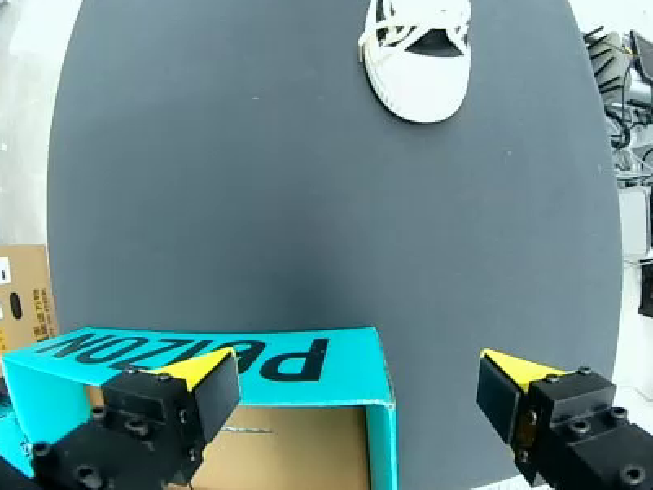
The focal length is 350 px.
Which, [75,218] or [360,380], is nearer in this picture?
[360,380]

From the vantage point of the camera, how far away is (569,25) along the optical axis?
0.28 meters

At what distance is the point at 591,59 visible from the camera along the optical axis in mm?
826

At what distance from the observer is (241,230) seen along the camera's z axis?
12.62 inches

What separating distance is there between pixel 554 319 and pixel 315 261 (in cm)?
25.8

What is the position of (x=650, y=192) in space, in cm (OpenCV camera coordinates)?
(96.7, -15.2, 68.2)

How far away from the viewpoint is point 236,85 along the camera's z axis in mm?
315

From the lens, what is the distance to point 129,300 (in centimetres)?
33.5

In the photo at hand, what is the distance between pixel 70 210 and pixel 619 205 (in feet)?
2.15

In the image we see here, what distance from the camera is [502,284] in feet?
1.00

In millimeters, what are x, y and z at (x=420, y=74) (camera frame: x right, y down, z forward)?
(77, -144, 257)

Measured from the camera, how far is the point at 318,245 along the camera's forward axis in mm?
316

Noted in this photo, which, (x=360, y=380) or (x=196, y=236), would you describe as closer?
(x=360, y=380)

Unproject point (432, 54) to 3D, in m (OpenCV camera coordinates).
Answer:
(0.086, -0.160, 0.247)

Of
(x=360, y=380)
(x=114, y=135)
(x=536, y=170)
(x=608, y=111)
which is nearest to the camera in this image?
(x=360, y=380)

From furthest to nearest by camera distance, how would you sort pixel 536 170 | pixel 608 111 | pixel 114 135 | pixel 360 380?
pixel 608 111, pixel 114 135, pixel 536 170, pixel 360 380

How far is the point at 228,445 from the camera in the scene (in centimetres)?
31.6

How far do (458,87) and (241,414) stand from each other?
0.38 meters

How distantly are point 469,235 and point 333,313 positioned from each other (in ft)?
0.49

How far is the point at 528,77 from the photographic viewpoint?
29.1 cm

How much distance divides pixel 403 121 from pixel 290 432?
1.074 feet

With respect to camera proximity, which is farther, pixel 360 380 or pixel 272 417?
pixel 272 417

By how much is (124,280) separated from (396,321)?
0.29 meters
